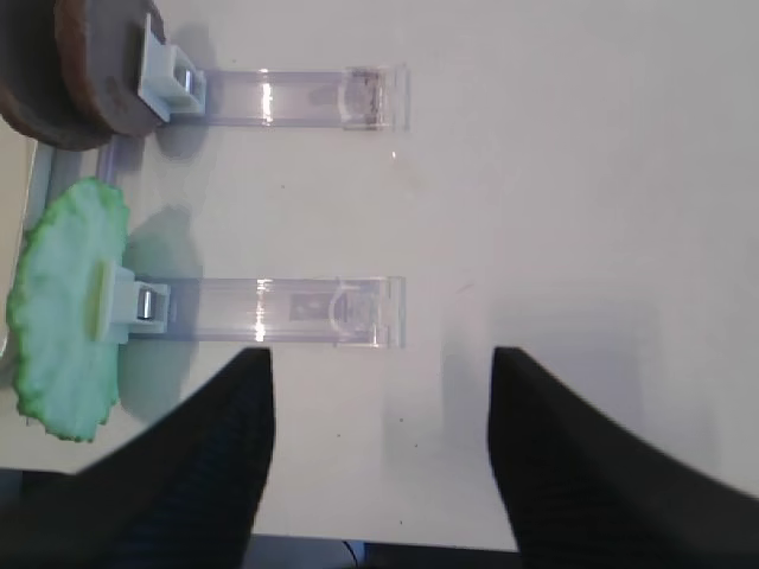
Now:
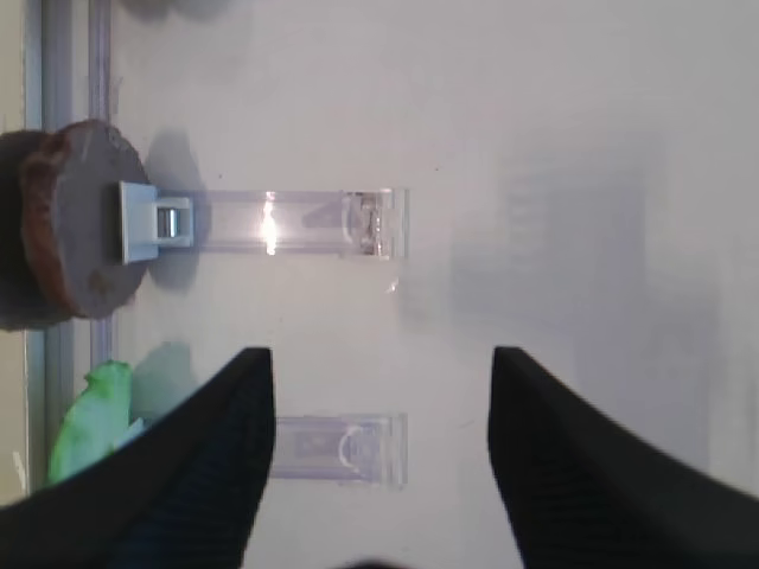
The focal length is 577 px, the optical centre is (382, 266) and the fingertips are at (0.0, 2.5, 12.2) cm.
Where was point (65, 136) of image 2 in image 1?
out of view
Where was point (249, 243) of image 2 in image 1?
[256, 117]
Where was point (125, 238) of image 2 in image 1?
[143, 71]
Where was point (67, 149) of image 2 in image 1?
out of view
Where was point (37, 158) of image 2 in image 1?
out of view
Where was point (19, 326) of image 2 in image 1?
[31, 129]
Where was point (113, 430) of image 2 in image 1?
[107, 245]
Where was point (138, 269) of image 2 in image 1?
[149, 116]
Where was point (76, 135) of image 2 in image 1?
out of view
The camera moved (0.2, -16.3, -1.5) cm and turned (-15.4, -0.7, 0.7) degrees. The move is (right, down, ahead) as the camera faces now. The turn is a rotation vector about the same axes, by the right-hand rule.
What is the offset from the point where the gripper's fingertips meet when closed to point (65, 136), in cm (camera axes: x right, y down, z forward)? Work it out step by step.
In image 1: out of view, so can't triangulate
Estimated depth ≈ 24.6 cm
Right of the camera ≈ -13.3 cm
Down from the camera ≈ -5.5 cm
Offset = (right, down, depth) - fingertips = (-13.3, -5.5, 24.6) - (0.0, 2.5, 12.2) = (-13.3, -8.0, 12.4) cm
If I closed now, would that point be between the fingertips? no
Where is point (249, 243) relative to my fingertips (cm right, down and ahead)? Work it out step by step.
In image 1: (256, 117)
Lens distortion: small
Corrected for the turn = (256, 117) rotated by (15.4, 0.7, -0.7) degrees = (246, -63)
Shift in y = -63 - 243 = -306 px
Pixels from centre = -63 - 266 = -329 px
Depth = (focal length · move down - pixels from centre · move ahead) / shift = (577 · (-16.3) - (-329) · (-1.5)) / (-306) = (-9405.1 - 493.5) / (-306) = -9898.6 / (-306) = 32.3 cm
Right of the camera = (x - centre x) · depth / focal length = (249 - 382) · 32.3 / 577 = -7.4 cm
Down from the camera = (y - centre y) · depth / focal length = (243 - 266) · 32.3 / 577 = -1.3 cm
Offset = (right, down, depth) - fingertips = (-7.4, -1.3, 32.3) - (0.0, 2.5, 12.2) = (-7.4, -3.8, 20.1) cm
If I closed now, would that point be between the fingertips? no
